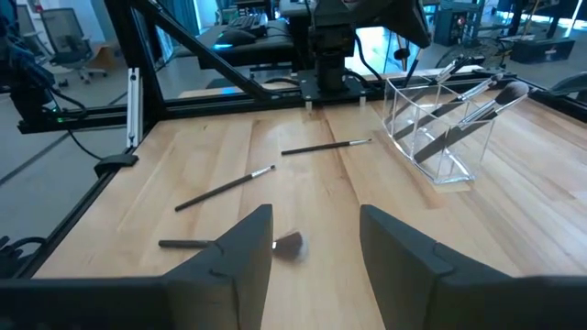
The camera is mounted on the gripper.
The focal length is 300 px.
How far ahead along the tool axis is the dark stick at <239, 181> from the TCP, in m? 0.259 m
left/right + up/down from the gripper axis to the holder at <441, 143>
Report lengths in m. 0.168 m to the right / 0.042 m down
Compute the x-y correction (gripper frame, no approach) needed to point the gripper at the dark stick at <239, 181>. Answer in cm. 7.7 cm to the left / 9.9 cm down
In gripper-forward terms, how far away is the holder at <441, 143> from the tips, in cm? 24.4 cm
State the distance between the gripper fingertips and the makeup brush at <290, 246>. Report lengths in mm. 191 mm
